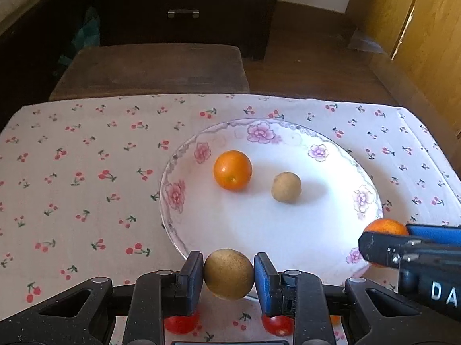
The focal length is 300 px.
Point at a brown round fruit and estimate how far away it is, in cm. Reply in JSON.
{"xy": [228, 272], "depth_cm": 13.7}
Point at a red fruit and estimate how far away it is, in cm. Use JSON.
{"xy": [281, 326], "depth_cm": 18.1}
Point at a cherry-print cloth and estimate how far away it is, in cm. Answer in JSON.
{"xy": [60, 206], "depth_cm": 23.6}
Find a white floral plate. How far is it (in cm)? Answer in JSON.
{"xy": [310, 235], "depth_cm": 24.3}
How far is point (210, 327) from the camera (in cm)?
19.3
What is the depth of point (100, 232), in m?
0.228
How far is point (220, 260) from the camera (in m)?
0.141
